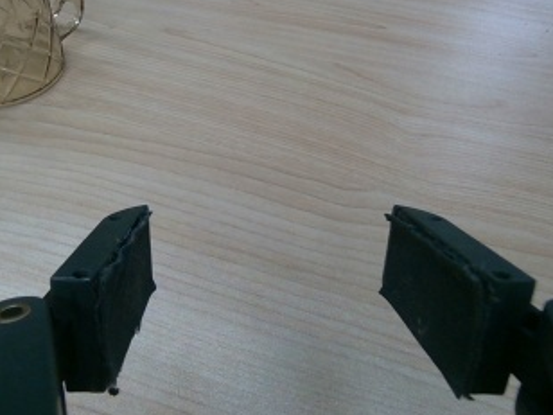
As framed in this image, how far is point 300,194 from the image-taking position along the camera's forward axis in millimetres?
183

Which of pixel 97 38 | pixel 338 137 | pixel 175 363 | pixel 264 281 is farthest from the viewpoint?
pixel 97 38

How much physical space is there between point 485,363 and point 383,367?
0.072 m

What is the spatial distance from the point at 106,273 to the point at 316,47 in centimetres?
23.0

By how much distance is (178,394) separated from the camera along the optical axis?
127mm

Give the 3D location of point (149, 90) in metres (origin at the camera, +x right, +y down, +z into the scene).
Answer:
(-0.073, -0.067, 0.217)

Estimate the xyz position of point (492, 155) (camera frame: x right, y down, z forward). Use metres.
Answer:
(0.110, -0.027, 0.212)

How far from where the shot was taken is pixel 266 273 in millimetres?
157

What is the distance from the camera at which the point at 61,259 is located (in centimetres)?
15.0

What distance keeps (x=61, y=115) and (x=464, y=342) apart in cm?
20.7

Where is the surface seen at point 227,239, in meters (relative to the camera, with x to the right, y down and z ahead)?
(-0.021, 0.014, 0.164)

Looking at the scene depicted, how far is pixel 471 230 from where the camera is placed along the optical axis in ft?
0.594

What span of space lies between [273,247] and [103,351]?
4.08 inches

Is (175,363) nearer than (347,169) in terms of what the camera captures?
Yes

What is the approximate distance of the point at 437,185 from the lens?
0.195m

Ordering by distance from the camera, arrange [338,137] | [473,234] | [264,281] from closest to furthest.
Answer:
1. [264,281]
2. [473,234]
3. [338,137]

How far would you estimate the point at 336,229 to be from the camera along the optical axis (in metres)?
0.174

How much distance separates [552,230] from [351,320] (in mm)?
105

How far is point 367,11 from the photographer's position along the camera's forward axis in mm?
292

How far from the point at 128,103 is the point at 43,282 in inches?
4.33

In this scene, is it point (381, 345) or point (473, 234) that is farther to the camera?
point (473, 234)

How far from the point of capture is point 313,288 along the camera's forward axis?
0.510 ft
